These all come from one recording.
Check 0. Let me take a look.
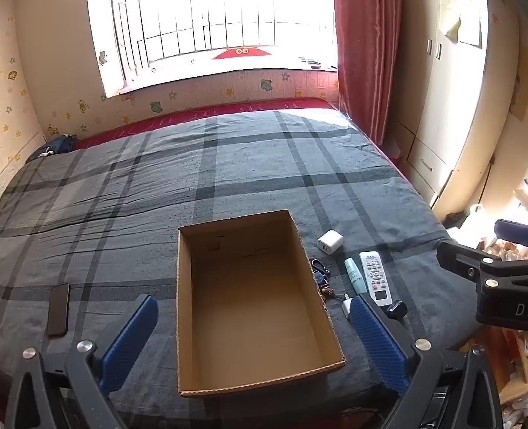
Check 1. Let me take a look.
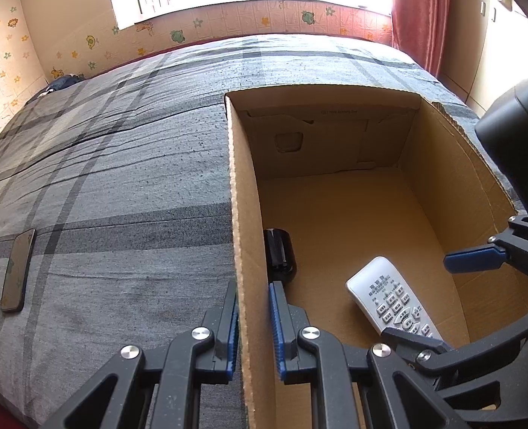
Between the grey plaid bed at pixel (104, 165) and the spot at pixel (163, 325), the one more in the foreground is the spot at pixel (163, 325).
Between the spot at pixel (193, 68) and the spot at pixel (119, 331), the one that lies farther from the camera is the spot at pixel (193, 68).
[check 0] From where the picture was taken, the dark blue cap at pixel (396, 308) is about 365 millimetres away.
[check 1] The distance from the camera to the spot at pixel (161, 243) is 228 millimetres.
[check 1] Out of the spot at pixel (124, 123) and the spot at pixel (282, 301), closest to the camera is the spot at pixel (282, 301).
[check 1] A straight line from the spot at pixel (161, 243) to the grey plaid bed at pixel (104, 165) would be 228 millimetres long.
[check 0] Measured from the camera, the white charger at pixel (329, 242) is 502 millimetres away.
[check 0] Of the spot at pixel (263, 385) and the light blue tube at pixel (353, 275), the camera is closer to the spot at pixel (263, 385).
